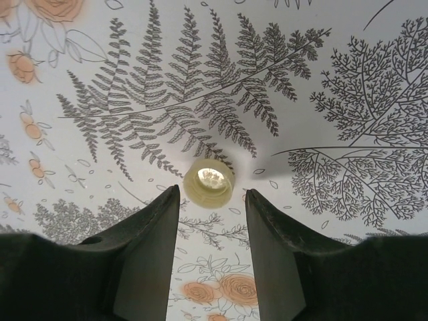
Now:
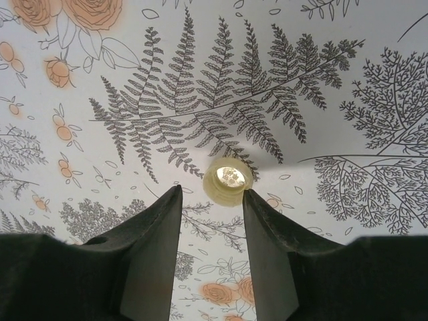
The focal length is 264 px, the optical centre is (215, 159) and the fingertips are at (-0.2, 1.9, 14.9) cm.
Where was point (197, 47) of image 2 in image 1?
[164, 39]
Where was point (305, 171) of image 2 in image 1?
[279, 165]
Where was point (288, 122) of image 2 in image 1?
[259, 114]
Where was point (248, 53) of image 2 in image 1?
[215, 44]
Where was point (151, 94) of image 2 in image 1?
[120, 89]
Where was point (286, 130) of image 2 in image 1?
[258, 123]
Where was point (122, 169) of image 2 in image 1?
[95, 167]
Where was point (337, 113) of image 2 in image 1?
[307, 104]
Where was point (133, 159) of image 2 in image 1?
[106, 157]
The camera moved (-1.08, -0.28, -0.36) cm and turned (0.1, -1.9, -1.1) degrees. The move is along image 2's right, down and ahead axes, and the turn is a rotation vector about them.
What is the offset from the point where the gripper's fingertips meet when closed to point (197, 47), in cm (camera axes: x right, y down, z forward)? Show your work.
Match in image 1: (164, 39)
Lens distortion: small
With the camera's turn undone = (164, 39) rotated by (-0.1, 1.9, 1.1) degrees = (175, 39)
Parallax in x = 175 - 197 = -22 px
Pixels from centre = 175 - 215 = -40 px
Depth = (focal length × move right - pixels from centre × move ahead) / parallax = (264 × (-1.08) - (-40) × (-0.36)) / (-22) = (-285.12 - 14.4) / (-22) = -299.52 / (-22) = 13.6 cm
Right of the camera = (x - centre x) × depth / focal length = (197 - 215) × 13.6 / 264 = -0.9 cm
Down from the camera = (y - centre y) × depth / focal length = (47 - 159) × 13.6 / 264 = -5.8 cm
Offset = (right, down, depth) - fingertips = (-0.9, -5.8, 13.6) - (-0.2, 1.9, 14.9) = (-0.7, -7.7, -1.3) cm
Would closing now pinch that exact spot? no
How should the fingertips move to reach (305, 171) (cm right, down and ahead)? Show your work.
Match in image 1: (279, 165)
Lens distortion: small
With the camera's turn undone = (279, 165) rotated by (-0.1, 1.9, 1.1) degrees = (288, 167)
Parallax in x = 288 - 305 = -17 px
Pixels from centre = 288 - 215 = 73 px
Depth = (focal length × move right - pixels from centre × move ahead) / parallax = (264 × (-1.08) - 73 × (-0.36)) / (-17) = (-285.12 - (-26.28)) / (-17) = -258.84 / (-17) = 15.2 cm
Right of the camera = (x - centre x) × depth / focal length = (305 - 215) × 15.2 / 264 = 5.2 cm
Down from the camera = (y - centre y) × depth / focal length = (171 - 159) × 15.2 / 264 = 0.7 cm
Offset = (right, down, depth) - fingertips = (5.2, 0.7, 15.2) - (-0.2, 1.9, 14.9) = (5.4, -1.2, 0.3) cm
Would closing now pinch that exact spot? no
